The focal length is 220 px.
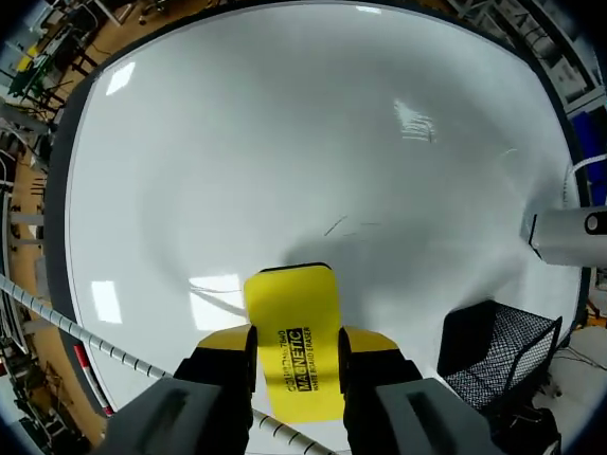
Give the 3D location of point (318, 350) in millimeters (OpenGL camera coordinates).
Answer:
(8, -62, -99)

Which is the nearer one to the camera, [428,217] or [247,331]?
[247,331]

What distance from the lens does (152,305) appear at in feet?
0.549

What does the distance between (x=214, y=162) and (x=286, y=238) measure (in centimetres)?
9.0

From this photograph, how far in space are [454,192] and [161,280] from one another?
280 mm

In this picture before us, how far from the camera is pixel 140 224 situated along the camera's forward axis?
6.76 inches

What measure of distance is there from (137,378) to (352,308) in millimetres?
261

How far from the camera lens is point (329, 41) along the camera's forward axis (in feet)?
0.592

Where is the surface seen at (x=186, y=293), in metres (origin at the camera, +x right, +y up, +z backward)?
(-0.100, -0.057, -0.168)

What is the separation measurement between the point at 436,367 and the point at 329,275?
17.7 cm

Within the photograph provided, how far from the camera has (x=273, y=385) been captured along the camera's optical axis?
0.319ft

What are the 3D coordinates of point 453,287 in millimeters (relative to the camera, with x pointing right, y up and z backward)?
(138, -54, -165)

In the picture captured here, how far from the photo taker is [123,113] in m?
0.180

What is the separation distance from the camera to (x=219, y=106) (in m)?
0.177

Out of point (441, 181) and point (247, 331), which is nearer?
point (247, 331)

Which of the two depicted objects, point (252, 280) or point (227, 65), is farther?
point (227, 65)

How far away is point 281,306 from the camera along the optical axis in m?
0.103

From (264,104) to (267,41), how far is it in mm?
96

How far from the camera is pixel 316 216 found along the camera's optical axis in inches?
6.70

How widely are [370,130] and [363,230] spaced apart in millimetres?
86

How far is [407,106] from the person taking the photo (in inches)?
6.89
